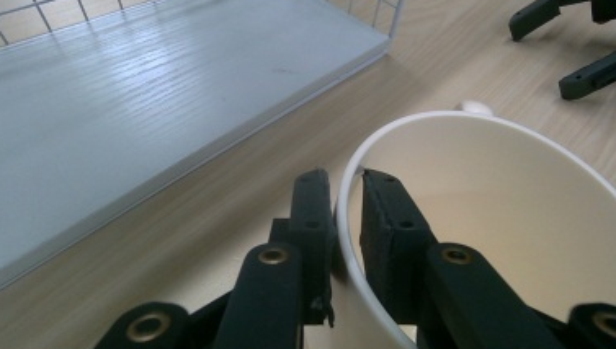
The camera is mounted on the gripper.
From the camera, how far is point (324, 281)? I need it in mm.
Around 79 mm
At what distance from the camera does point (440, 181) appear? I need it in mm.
Around 171 mm
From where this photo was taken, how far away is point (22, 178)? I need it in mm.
Around 168 mm
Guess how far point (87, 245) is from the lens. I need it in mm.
Around 166 mm
